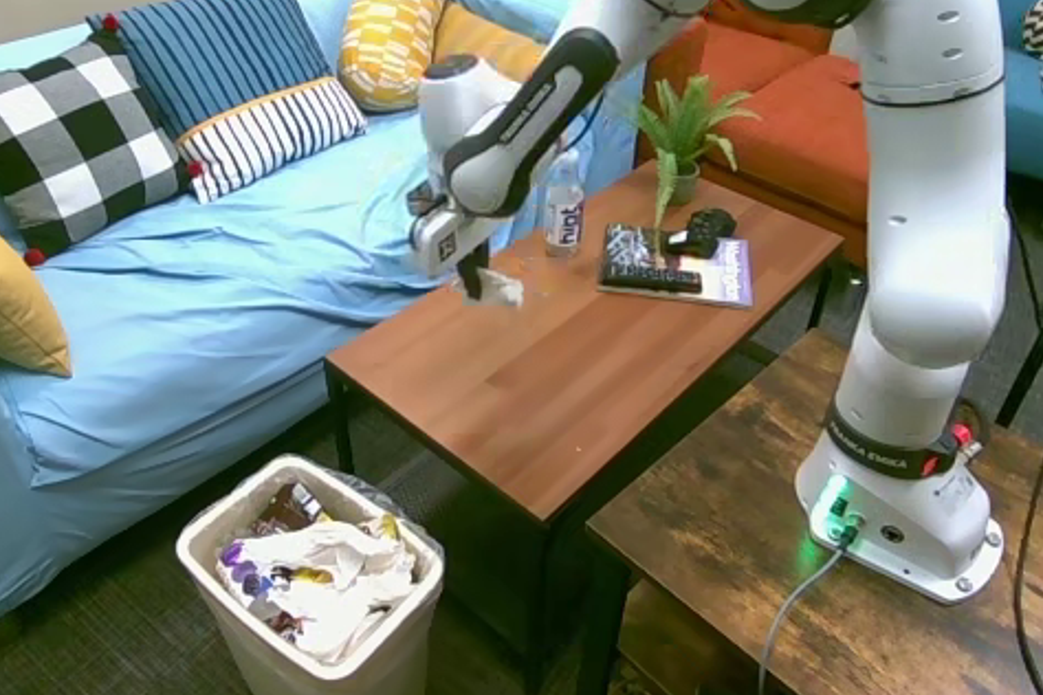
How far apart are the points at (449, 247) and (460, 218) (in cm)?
3.8
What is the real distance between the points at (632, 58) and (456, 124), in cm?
24.4
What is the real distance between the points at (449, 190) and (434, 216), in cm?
3.9
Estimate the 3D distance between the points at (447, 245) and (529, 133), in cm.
25.1
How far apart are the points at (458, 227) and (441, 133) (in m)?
0.14
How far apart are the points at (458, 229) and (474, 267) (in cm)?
8.2
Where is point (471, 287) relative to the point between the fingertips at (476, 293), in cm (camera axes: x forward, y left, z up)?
-2.3, 0.5, 1.0
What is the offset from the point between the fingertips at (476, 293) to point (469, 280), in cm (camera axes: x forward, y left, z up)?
-3.2, 0.8, 1.9
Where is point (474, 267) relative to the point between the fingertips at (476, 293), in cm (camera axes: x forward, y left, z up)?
-4.8, 0.2, 3.7
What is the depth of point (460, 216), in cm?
109.2
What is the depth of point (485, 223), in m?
1.14
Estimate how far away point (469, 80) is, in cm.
98.3
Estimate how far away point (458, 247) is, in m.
1.11
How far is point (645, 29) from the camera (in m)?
0.83
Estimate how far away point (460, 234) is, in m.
1.10
